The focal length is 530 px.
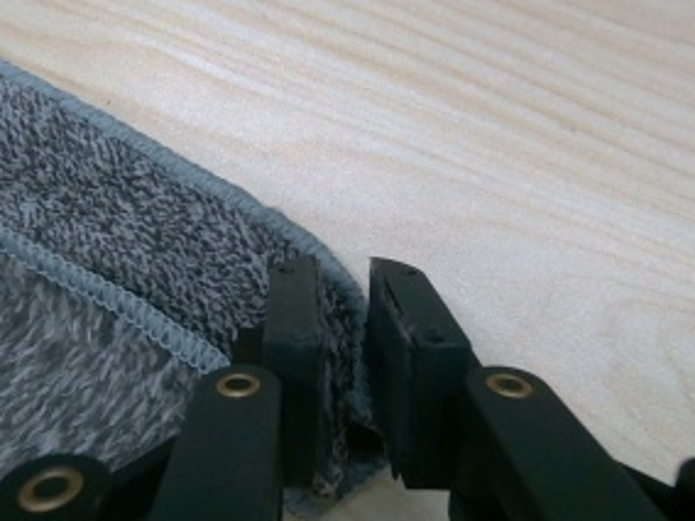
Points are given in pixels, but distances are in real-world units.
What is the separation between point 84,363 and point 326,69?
0.317ft

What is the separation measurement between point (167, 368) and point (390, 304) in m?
0.040

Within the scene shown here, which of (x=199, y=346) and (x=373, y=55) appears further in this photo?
(x=373, y=55)

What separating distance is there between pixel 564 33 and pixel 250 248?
4.39 inches

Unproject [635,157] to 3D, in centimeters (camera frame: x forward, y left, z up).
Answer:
(13.9, -7.1, 2.6)

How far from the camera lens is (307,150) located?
0.134 meters

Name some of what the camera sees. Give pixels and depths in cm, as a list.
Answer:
- towel (1, 304): 9.2 cm

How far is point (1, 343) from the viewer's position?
0.090 m

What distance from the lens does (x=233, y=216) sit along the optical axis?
0.104 m

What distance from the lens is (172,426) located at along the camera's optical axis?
86mm

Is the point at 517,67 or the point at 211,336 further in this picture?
the point at 517,67

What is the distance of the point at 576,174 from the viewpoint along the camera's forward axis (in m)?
0.136

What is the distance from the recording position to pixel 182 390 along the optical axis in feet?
0.292

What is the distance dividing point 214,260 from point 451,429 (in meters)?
0.052

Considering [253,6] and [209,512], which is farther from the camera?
[253,6]

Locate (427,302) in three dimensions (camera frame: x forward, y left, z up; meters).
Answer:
(0.083, -0.012, -0.006)

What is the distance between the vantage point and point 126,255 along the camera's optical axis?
0.098 metres

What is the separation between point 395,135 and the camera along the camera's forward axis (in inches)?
5.40
